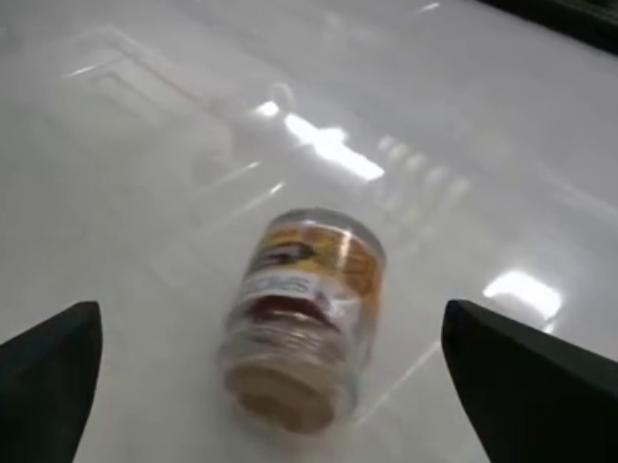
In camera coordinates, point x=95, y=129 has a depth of 234 mm.
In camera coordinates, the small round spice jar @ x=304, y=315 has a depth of 129 mm.
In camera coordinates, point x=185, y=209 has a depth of 208 mm.
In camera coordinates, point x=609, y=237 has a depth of 250 mm.
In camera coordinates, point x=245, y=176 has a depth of 231 mm.
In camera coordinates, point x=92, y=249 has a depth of 183 mm.
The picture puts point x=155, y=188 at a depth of 213 mm.
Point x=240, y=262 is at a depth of 194 mm.
